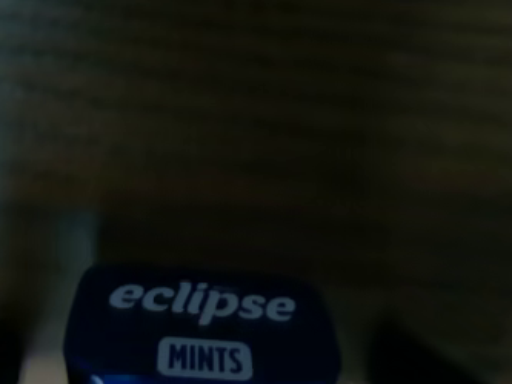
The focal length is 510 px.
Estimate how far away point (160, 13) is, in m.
0.066
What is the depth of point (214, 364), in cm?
7.0
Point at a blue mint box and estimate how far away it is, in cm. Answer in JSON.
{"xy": [200, 350], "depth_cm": 7.1}
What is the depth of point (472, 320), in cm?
9.1
